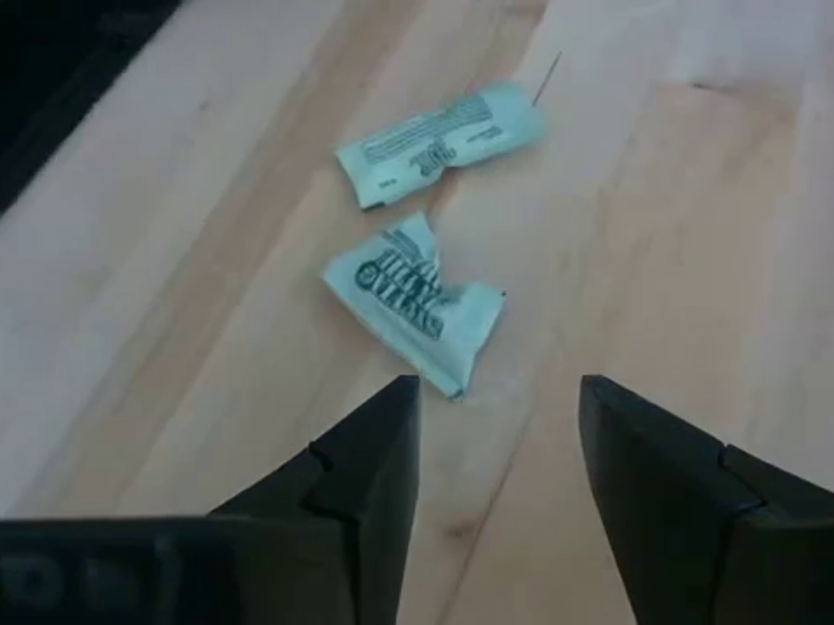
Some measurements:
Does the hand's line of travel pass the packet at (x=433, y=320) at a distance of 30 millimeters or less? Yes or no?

Yes

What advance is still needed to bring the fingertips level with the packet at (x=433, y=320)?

1.5 inches

